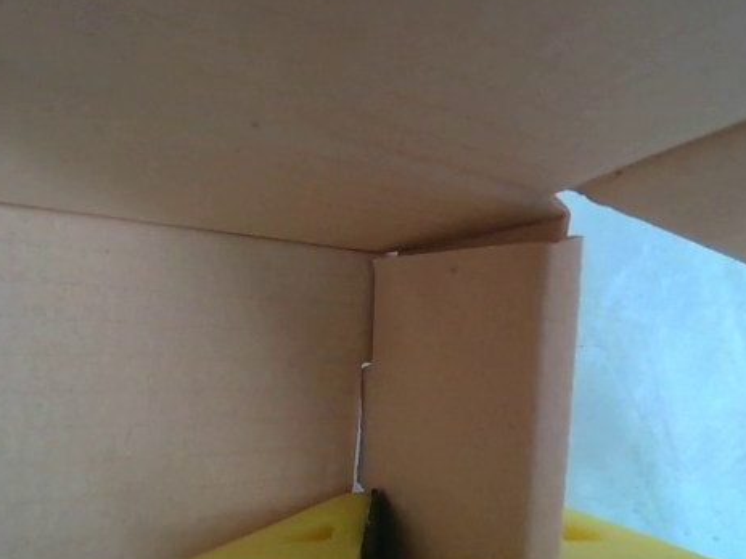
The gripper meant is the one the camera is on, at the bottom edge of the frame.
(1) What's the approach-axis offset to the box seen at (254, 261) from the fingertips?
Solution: 0.6 in
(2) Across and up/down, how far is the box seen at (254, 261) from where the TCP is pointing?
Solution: 1.1 in to the left, 1.5 in up
